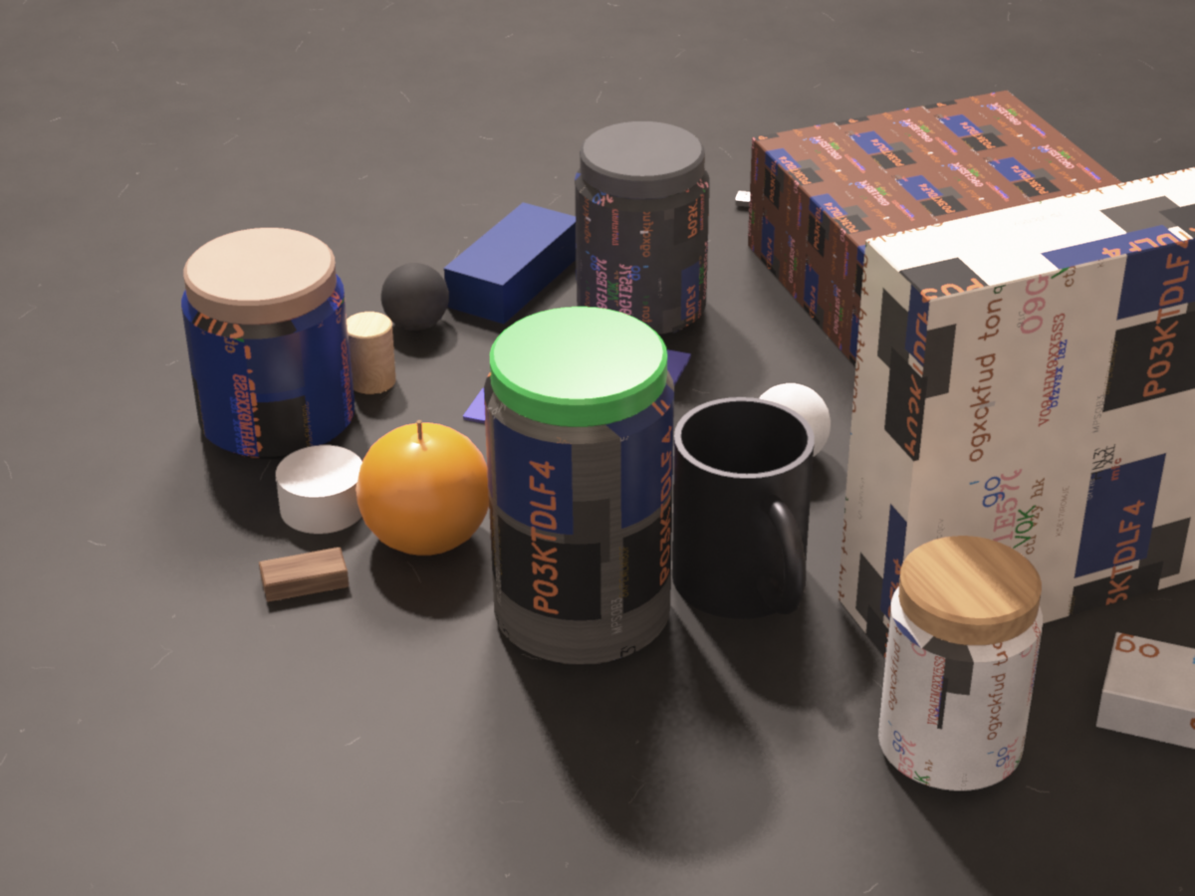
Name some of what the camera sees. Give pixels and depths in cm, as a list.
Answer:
- block (304, 574): 100.7 cm

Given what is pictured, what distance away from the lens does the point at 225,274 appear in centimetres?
106.8

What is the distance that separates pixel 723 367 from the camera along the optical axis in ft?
3.857

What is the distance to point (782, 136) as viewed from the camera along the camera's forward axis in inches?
48.97

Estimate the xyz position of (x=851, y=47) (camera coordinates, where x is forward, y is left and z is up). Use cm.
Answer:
(152.8, -19.0, 29.9)

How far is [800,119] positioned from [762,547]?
54.0 cm

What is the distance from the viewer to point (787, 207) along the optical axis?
3.992ft

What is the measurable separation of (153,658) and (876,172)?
0.513 meters

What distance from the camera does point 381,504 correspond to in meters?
1.003

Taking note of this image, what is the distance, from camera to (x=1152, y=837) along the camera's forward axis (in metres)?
0.876

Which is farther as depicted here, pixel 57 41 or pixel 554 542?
pixel 57 41

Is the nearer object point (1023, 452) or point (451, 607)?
point (1023, 452)

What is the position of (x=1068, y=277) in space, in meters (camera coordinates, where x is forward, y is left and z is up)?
(0.870, -0.200, 0.073)

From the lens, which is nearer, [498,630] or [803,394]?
[498,630]

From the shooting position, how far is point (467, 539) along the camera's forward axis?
1.027m

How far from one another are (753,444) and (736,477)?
68 millimetres

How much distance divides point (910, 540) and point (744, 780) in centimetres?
13.1

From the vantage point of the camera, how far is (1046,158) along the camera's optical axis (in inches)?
47.96
